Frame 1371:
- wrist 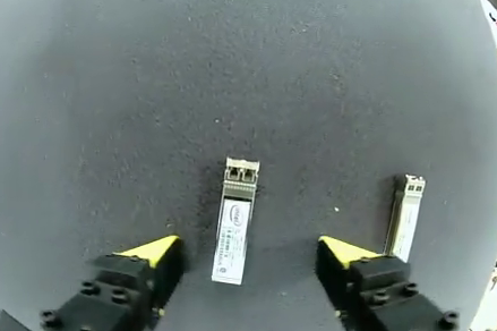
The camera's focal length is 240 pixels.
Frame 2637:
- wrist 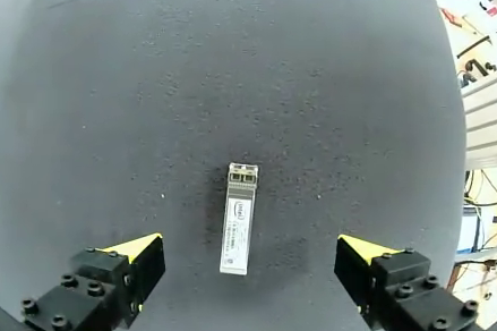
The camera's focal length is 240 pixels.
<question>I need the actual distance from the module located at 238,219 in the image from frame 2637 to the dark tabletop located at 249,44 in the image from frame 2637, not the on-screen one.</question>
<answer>Just about 9.7 centimetres.</answer>
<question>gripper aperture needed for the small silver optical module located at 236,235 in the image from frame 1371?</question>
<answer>Somewhere near 1.3 centimetres.</answer>
